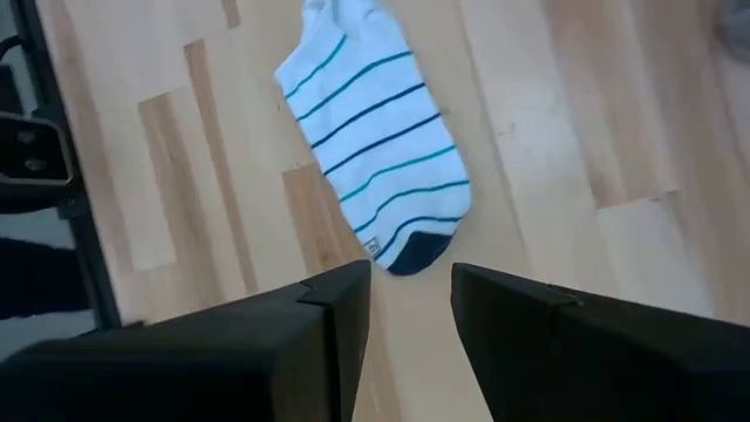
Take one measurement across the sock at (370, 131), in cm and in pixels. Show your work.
True size ≈ 7.8 cm
Edge pixels: (316, 159), (432, 101)
Apparent size = √((432 − 316)² + (159 − 101)²) = 130 px
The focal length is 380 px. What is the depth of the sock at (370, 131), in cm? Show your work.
Distance from the camera = focal length × true size / apparent size = 380 × 7.8 / 130 = 22.8 cm
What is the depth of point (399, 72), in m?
0.224
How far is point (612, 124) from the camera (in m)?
0.213
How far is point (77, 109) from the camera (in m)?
0.265
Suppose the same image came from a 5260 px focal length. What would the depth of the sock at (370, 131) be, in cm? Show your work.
Distance from the camera = focal length × true size / apparent size = 5260 × 7.8 / 130 = 315.6 cm
